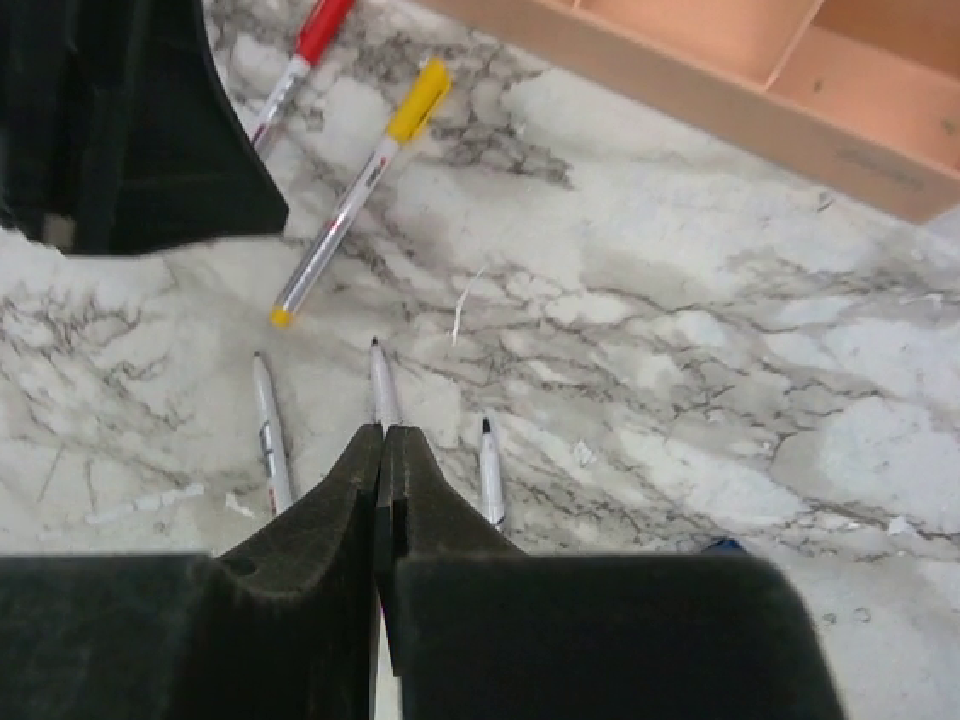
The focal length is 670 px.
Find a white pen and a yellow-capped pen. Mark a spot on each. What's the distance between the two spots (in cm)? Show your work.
White pen: at (273, 448), depth ≈ 29.8 cm
Yellow-capped pen: at (428, 91), depth ≈ 30.3 cm
Offset in the image plane ≈ 17.5 cm
Depth offset = 30.3 − 29.8 = 0.5 cm
Straight-line distance = √(offset in the image plane² + depth offset²) = √(17.5² + 0.5²) = 17.5 cm
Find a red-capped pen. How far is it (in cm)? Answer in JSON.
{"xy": [331, 11], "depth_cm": 31.6}
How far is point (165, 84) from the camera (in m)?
0.184
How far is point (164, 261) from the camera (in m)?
0.328
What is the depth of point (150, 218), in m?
0.205
